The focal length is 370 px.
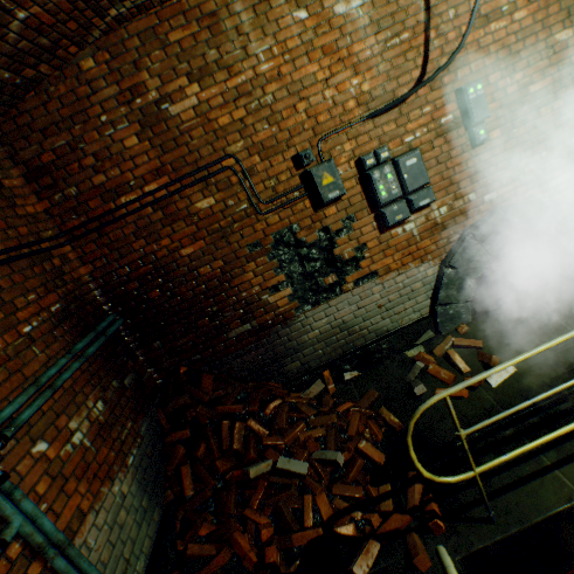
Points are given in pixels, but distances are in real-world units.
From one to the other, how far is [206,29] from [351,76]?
1459 mm

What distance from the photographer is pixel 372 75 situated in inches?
152

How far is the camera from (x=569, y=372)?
11.5 ft

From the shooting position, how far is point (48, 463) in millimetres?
2764

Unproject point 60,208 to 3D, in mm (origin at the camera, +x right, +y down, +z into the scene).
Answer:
(-2296, -796, 4076)

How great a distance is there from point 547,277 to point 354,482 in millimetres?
3451

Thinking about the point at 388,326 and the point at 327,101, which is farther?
the point at 388,326

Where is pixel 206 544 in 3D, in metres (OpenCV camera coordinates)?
(-0.71, 2.31, 3.39)

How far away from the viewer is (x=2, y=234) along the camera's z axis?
135 inches

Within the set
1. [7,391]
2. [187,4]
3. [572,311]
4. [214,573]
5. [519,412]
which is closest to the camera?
[7,391]

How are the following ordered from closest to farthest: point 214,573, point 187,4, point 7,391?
point 7,391 < point 214,573 < point 187,4

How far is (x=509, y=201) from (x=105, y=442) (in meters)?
4.93

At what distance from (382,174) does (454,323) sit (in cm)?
202

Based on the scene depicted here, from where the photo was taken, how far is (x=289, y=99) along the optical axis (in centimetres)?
389

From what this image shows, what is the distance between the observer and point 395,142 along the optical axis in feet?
13.3

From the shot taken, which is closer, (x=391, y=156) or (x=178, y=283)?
(x=391, y=156)

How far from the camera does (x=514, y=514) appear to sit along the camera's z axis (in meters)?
2.73

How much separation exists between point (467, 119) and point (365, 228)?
157cm

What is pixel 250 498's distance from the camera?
3.75 meters

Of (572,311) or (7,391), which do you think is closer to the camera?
(7,391)

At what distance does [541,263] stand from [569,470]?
2599mm

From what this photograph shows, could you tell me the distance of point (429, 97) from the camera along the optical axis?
12.9 feet

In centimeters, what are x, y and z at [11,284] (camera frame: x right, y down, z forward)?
(-221, -1, 325)
